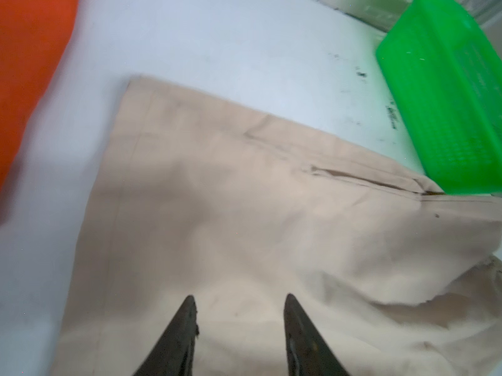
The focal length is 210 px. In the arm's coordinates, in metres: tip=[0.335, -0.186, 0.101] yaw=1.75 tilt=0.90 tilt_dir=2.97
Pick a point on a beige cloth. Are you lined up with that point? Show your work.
Beige cloth: at (241, 209)
Going straight down, the gripper lands at: (191, 289)
Error right in the picture ≈ 0.039 m
Error up in the picture ≈ 0.063 m
Picture right, in the arm's axes = (cos(yaw), sin(yaw)) = (cos(1.75), sin(1.75)) = (-0.178, 0.984)
Picture up, in the arm's axes = (-sin(yaw), cos(yaw)) = (-0.984, -0.178)
Move = error right · picture right + error up · picture up = 0.039 · (-0.178, 0.984) + 0.063 · (-0.984, -0.178) = (-0.069, 0.027) m
New position = tip + move = (0.335, -0.186) + (-0.069, 0.027) = (0.266, -0.159) m
Length of the move = √((-0.069)² + 0.027²) = 0.074 m
Lined up (within 0.02 m)? 0.074 ≥ 0.02, so no
